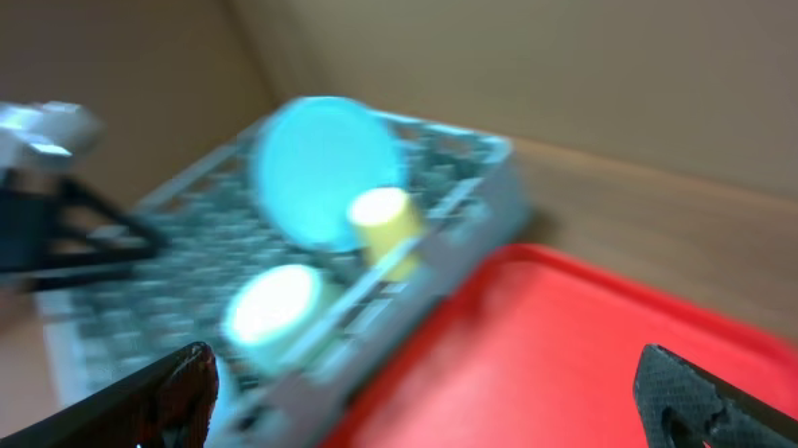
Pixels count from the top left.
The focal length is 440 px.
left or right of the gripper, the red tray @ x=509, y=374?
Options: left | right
right

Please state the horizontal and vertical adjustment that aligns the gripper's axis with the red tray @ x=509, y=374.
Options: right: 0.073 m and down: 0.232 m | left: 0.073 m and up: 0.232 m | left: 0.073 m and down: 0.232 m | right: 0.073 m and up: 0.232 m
right: 0.073 m and down: 0.232 m

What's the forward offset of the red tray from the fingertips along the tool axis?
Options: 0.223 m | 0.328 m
0.223 m

